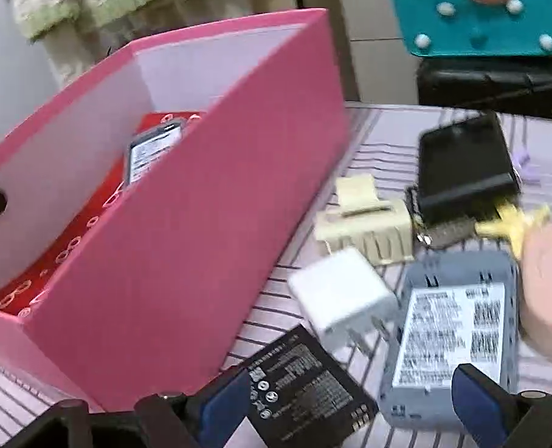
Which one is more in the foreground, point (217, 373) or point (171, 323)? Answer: Point (171, 323).
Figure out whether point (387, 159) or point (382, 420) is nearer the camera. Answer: Point (382, 420).
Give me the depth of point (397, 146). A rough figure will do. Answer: About 13 in.
